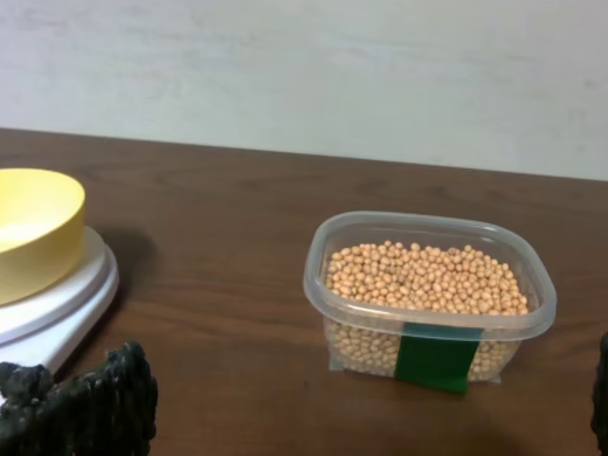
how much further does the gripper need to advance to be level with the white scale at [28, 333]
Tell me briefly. Approximately 15 cm.
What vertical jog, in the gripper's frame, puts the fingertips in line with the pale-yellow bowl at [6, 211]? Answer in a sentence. Move the gripper 5 cm down.
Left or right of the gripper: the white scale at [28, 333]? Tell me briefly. From what I can see, left.
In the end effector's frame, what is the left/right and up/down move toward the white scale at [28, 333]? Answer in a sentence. It's 21 cm left and 10 cm down.
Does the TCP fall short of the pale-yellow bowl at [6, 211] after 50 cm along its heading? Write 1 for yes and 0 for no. 0
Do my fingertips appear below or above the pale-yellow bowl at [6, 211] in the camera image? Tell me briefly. In the camera image, the fingertips are below the pale-yellow bowl at [6, 211].
